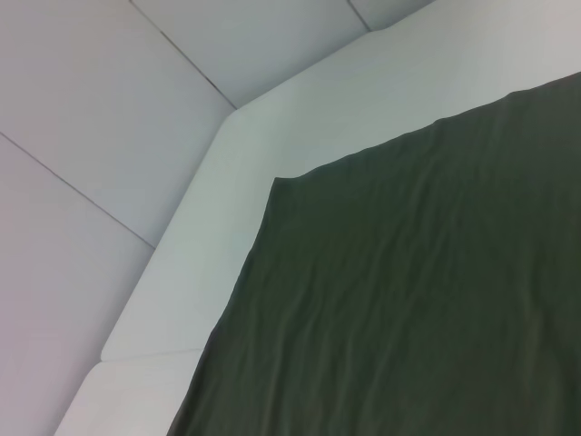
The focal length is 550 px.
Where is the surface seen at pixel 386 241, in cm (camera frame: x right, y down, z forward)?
(9.2, 2.2, 56.1)

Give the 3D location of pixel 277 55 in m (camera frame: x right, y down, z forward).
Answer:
(-0.035, -0.309, 1.038)

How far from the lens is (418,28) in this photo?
0.826m

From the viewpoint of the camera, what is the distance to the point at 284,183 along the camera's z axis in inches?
31.39

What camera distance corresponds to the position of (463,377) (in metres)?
0.406

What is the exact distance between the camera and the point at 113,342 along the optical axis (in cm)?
86.2

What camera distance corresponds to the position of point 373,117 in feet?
2.449

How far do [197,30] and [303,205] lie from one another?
0.511 meters

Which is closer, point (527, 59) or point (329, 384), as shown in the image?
point (329, 384)

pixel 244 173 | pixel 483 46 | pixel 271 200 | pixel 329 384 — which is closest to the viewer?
pixel 329 384

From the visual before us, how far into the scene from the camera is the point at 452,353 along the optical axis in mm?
425

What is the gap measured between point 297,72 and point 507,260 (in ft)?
2.316

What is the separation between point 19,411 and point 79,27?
25.01 inches

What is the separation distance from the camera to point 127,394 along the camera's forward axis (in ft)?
2.396

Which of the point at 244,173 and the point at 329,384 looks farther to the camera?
the point at 244,173

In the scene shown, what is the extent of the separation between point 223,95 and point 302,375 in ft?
2.559

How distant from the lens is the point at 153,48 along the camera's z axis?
1072 mm

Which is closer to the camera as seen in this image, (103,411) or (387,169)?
(387,169)

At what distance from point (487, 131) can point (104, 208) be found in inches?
25.81

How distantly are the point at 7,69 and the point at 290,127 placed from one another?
1.492 ft

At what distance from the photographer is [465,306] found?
444mm

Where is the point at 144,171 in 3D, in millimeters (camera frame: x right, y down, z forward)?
(-279, -90, 1017)

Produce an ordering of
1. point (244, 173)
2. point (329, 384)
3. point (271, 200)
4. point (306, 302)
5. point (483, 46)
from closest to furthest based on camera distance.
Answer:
point (329, 384) < point (306, 302) < point (483, 46) < point (271, 200) < point (244, 173)
